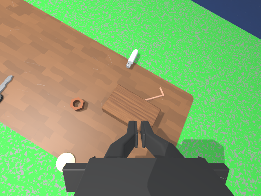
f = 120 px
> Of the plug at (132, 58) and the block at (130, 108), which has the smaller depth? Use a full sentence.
Of the plug at (132, 58) and the block at (130, 108), the one in front from the camera's view is the block.
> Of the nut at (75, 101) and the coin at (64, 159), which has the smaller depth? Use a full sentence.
Of the nut at (75, 101) and the coin at (64, 159), the one in front from the camera's view is the coin.
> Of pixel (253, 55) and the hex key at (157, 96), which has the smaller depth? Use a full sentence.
Of pixel (253, 55) and the hex key at (157, 96), the one in front from the camera's view is the hex key at (157, 96).
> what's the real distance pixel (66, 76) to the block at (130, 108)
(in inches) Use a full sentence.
The block at (130, 108) lies at a distance from pixel (66, 76) of about 5.1 inches.
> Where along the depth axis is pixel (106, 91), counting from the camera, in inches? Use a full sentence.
In this image, the depth of pixel (106, 91) is roughly 8.5 inches.
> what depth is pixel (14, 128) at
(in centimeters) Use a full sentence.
Relative to the camera, pixel (14, 128) sits at a depth of 17.7 centimeters.
